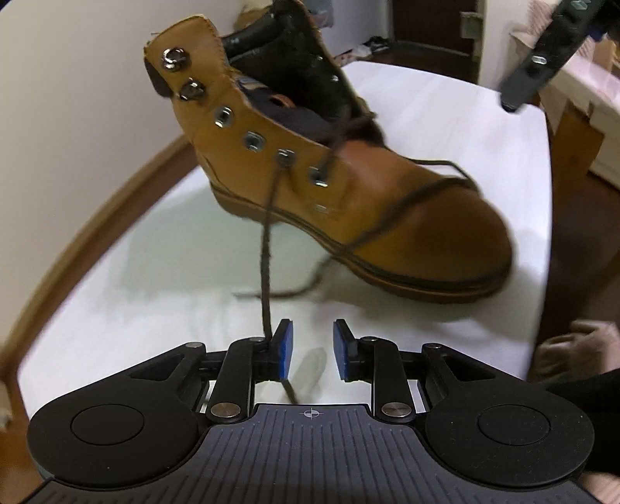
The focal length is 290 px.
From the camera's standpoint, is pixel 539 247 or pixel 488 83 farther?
pixel 488 83

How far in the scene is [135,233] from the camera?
0.357m

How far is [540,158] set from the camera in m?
0.353

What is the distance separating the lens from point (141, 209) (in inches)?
58.17

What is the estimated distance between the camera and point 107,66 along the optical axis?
1058 mm

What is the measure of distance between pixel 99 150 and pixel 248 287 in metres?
1.637

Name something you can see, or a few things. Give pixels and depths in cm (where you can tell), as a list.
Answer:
- tan boot [348,186]
- white table [445,128]: 42.2 cm
- dark brown lace [267,252]

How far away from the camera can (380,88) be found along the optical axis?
20.98 inches

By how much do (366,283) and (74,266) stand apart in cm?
178.6

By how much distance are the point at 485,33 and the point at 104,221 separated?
9.202ft

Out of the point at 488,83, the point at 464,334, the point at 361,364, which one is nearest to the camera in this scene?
the point at 361,364

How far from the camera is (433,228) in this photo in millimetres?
212

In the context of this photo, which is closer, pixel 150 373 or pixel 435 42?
pixel 150 373

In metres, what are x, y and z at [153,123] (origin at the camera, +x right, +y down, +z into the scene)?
(-0.994, -0.830, 1.515)

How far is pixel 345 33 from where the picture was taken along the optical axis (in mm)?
2192

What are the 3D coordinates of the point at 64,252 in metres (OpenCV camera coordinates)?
(-1.464, -0.017, 1.275)

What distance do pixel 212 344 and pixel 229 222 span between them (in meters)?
0.151

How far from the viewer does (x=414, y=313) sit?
250mm
